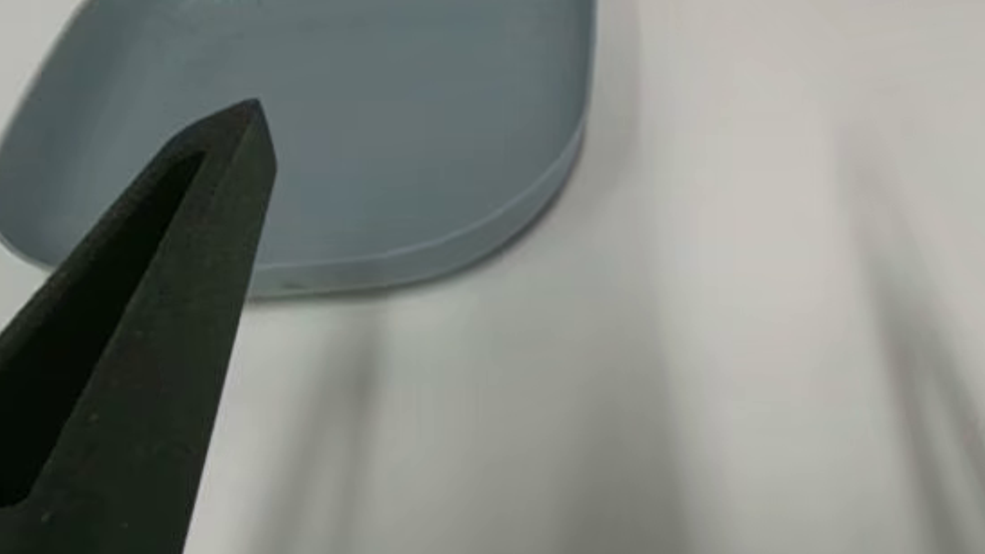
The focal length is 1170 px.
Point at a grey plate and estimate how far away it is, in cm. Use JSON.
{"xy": [389, 13], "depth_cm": 32.0}
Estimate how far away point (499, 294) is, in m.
0.244
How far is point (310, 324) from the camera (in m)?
0.243
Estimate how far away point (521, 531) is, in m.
0.203
